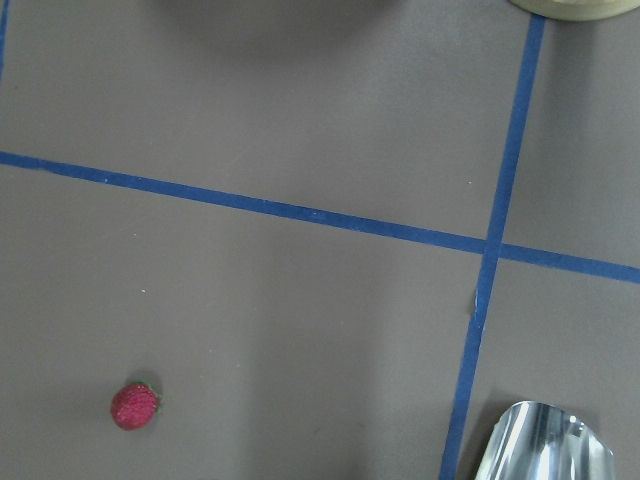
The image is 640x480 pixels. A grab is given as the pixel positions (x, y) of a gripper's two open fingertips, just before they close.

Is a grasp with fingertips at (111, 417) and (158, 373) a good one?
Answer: Yes

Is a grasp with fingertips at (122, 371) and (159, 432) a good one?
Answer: Yes

